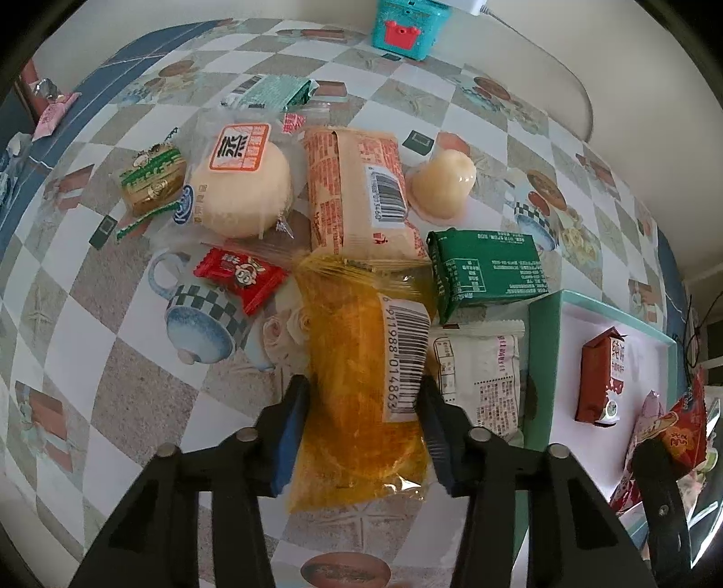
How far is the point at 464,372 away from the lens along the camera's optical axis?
4.87 inches

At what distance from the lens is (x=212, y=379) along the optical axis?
121mm

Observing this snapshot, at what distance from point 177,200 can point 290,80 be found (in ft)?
0.398

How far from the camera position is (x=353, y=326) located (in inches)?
4.04

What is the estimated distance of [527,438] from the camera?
0.128 m

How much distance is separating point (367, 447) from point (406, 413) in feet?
0.067

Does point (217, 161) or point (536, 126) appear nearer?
point (217, 161)

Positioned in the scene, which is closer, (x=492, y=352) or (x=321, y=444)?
(x=321, y=444)

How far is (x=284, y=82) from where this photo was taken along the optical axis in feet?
0.518

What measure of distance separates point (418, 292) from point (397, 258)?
1.9cm

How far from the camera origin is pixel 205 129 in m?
0.117

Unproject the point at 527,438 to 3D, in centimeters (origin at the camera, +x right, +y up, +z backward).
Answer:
(10.0, -8.4, -12.8)

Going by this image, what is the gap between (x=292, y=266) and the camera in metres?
0.132

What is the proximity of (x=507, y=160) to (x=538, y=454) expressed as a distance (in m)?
0.238

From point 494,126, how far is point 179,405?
343mm

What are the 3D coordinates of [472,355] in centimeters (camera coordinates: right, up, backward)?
(5.5, -2.9, -12.7)

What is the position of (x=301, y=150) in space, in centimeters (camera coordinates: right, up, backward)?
(-3.6, 8.6, -14.9)

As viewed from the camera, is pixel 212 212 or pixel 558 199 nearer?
pixel 212 212

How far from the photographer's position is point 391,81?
8.55 inches

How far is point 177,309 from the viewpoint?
0.415ft

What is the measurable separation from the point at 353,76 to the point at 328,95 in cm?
4.9

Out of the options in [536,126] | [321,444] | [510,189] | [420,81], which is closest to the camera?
[321,444]

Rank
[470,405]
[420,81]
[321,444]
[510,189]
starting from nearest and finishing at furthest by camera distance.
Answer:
[321,444], [470,405], [510,189], [420,81]
